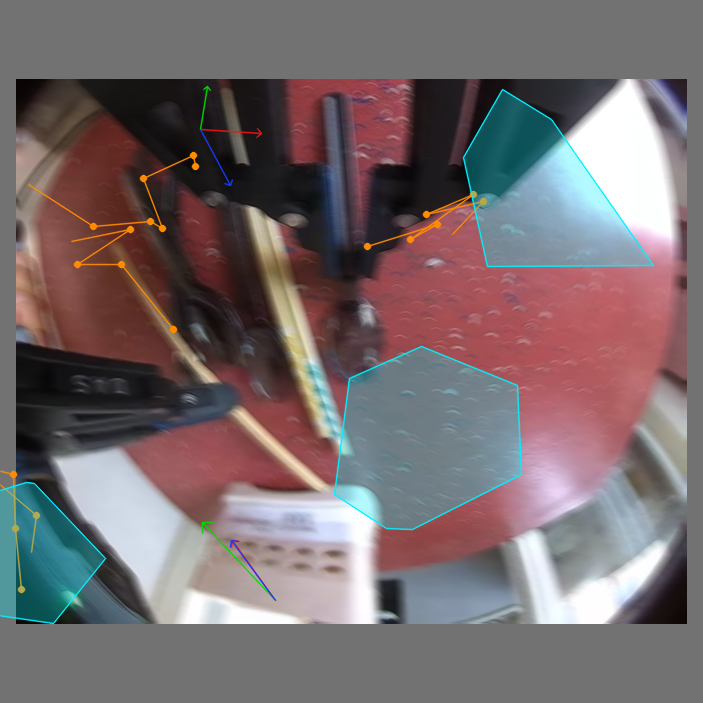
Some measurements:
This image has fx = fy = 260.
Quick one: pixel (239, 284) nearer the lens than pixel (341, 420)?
Yes.
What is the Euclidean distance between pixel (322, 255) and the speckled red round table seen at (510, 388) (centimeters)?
15.5 cm.
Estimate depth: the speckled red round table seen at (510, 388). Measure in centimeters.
15.7 cm.
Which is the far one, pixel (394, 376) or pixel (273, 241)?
Pixel (394, 376).
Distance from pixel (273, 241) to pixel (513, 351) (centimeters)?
15.9 cm.
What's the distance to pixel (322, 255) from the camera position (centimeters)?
9.5 cm.
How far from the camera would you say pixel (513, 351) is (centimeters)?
14.5 cm.
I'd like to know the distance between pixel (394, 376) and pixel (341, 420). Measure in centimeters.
4.9 cm.
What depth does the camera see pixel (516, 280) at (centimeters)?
12.7 cm.
